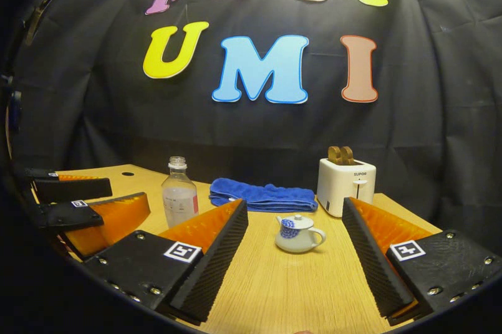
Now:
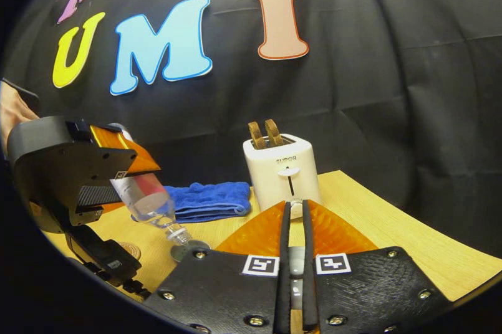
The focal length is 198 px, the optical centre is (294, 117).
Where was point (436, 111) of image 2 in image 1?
[462, 157]
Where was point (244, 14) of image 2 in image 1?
[334, 59]
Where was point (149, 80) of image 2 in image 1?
[253, 97]
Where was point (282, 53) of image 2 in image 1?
[359, 97]
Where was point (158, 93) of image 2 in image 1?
[258, 108]
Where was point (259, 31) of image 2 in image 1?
[344, 76]
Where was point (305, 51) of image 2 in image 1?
[375, 98]
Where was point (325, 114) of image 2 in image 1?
[381, 149]
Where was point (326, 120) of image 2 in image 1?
[380, 154]
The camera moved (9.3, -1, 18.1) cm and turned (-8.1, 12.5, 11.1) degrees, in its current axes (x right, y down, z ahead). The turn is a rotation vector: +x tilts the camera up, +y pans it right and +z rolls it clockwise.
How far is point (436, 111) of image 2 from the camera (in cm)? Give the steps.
Same point in image 1: (462, 157)
Lens distortion: too large to triangulate
Estimated depth: about 40.0 cm
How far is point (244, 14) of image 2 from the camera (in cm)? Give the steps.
Same point in image 1: (334, 59)
Lens distortion: too large to triangulate
Estimated depth: about 53.2 cm
